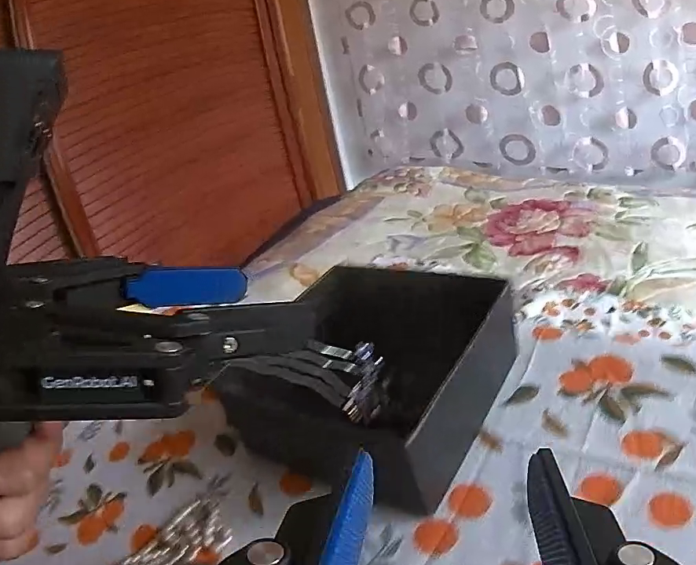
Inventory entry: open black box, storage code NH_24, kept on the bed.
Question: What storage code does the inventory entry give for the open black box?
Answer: The storage code given for the open black box is NH_24.

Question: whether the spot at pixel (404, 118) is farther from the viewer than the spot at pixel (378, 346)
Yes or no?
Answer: yes

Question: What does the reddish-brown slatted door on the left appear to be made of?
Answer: Wood

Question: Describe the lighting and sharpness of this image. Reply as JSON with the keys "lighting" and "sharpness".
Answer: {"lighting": "daylight, indoors", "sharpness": "slightly soft"}

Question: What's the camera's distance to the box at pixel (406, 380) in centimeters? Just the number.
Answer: 30.0

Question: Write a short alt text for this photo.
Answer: Grippers around an open black box

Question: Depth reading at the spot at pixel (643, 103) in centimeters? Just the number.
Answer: 157.6

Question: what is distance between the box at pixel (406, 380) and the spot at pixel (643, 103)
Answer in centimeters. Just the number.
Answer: 186.6

